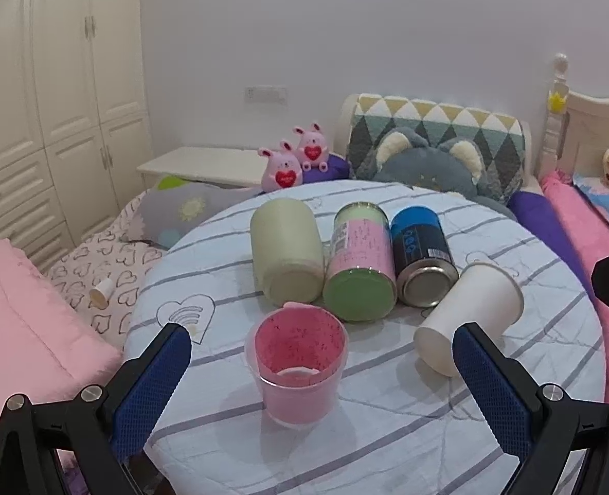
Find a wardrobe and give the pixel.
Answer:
(18, 75)

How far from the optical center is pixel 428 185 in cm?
92.1

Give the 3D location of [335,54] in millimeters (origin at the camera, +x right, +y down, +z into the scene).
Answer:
(124, -814, 1163)

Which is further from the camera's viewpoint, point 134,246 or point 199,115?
point 199,115

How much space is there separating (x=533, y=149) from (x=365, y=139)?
709 millimetres

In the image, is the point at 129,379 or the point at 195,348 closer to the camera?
the point at 129,379

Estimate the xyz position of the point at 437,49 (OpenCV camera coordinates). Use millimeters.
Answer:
(510, -764, 972)

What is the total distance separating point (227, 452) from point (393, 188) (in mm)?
490

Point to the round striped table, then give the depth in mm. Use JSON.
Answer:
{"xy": [378, 461], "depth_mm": 175}

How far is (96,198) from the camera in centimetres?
159.2

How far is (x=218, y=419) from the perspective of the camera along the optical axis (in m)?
0.207

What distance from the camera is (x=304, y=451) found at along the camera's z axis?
0.611 ft

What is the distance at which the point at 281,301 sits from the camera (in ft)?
0.991

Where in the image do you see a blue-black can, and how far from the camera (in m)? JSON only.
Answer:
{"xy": [422, 255], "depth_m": 0.281}

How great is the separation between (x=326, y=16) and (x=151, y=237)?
3.850 ft

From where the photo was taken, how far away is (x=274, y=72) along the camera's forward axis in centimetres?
131.8

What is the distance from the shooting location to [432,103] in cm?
105.2

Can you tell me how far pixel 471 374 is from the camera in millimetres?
89

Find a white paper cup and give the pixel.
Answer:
[471, 315]

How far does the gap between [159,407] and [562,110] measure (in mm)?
1338

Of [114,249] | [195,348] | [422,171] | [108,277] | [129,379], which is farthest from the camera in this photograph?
[114,249]

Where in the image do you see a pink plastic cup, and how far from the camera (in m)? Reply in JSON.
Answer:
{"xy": [297, 367], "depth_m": 0.245}
